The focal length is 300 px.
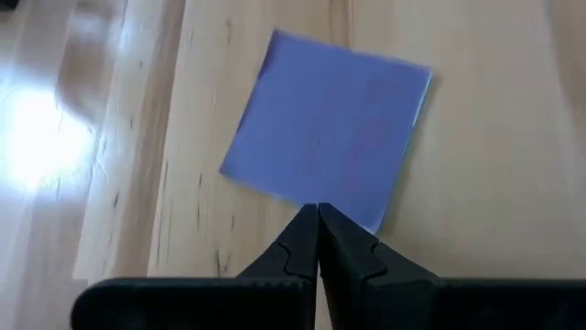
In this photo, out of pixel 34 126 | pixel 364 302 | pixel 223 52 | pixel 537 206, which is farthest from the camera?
pixel 34 126

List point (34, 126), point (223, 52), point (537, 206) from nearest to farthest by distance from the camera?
1. point (537, 206)
2. point (223, 52)
3. point (34, 126)

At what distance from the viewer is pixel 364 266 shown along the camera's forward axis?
0.208 feet

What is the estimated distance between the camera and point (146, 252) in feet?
0.49

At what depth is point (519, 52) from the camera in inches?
5.18

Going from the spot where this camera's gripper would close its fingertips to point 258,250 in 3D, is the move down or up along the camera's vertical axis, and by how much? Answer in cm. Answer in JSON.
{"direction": "down", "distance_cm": 1.9}

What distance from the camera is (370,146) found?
0.447 ft

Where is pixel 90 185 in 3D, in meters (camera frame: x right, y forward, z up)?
(-0.117, 0.168, -0.010)

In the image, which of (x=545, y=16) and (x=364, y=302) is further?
(x=545, y=16)

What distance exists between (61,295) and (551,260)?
0.23 meters

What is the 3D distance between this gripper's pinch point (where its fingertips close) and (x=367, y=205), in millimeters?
30

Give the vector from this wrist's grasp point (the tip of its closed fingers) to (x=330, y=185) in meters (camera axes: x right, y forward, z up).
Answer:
(0.006, 0.027, 0.011)

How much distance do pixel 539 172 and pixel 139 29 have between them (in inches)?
9.05

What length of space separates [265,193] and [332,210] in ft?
0.17

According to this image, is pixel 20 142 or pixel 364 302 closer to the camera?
pixel 364 302

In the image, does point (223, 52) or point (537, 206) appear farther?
point (223, 52)

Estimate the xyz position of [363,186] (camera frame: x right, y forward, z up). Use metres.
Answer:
(0.030, 0.133, -0.009)

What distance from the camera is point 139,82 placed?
0.585 feet

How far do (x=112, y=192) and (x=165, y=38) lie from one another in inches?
3.87

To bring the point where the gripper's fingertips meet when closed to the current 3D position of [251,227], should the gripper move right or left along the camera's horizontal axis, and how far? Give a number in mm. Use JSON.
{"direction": "left", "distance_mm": 31}

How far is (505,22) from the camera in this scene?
136 mm

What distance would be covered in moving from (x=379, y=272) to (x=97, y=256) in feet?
0.52

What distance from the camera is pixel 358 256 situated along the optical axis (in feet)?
0.22

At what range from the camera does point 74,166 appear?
175 mm

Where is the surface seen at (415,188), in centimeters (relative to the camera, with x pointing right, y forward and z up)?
(5.2, 12.8, -0.9)

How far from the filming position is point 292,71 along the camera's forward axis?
155 millimetres

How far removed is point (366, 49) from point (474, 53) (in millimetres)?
49
